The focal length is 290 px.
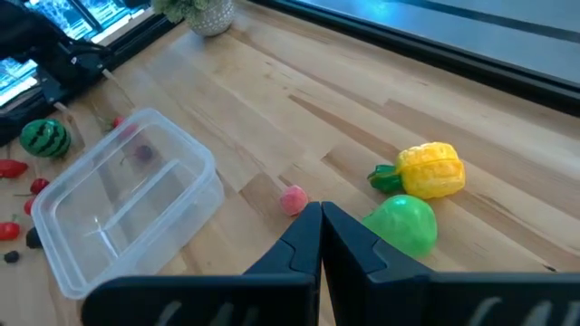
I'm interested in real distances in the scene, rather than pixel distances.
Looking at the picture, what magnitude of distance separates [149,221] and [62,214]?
90 mm

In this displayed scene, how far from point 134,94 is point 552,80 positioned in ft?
1.90

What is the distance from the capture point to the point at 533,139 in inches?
10.74

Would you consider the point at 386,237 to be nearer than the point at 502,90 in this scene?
Yes

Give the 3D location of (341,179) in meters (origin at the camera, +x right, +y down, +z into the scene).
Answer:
(0.048, 0.015, 0.304)

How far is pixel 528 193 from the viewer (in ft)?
0.81

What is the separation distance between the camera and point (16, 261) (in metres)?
0.36

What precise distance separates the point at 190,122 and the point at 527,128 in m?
0.40

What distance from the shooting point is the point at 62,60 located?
1.772ft

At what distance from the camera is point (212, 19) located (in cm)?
51.5

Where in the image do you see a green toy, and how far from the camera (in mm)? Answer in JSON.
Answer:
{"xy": [404, 225], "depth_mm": 217}

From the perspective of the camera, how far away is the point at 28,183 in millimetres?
447

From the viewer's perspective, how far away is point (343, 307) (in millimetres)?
74

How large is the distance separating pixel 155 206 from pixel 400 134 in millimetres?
293

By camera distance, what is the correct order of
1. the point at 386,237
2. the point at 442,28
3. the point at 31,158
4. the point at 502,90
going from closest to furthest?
the point at 386,237
the point at 502,90
the point at 442,28
the point at 31,158

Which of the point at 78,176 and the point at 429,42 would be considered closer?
the point at 78,176

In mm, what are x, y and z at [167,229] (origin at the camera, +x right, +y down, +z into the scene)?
(-119, 60, 274)

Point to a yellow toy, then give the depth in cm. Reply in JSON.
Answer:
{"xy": [431, 170], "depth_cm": 23.8}

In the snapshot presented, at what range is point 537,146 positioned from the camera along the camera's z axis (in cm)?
26.8
